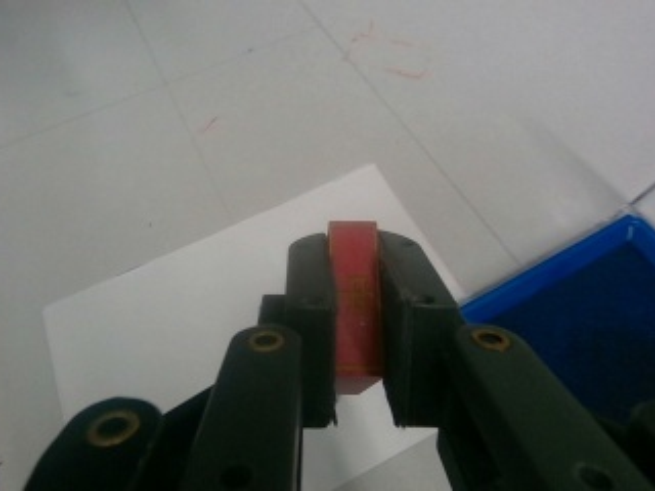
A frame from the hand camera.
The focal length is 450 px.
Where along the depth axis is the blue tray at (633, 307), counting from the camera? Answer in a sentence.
That's 14.9 centimetres.

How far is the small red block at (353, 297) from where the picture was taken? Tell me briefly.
Depth: 9.4 centimetres.

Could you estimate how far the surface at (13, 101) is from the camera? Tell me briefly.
Approximately 22.8 centimetres.

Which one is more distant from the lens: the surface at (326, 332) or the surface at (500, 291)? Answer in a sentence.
That would be the surface at (500, 291).

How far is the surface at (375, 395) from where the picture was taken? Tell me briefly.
Roughly 15.2 centimetres from the viewpoint.

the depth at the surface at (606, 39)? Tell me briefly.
Looks like 23.3 centimetres.

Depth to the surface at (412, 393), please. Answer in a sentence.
The depth is 7.7 centimetres.

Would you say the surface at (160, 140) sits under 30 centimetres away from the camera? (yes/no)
yes

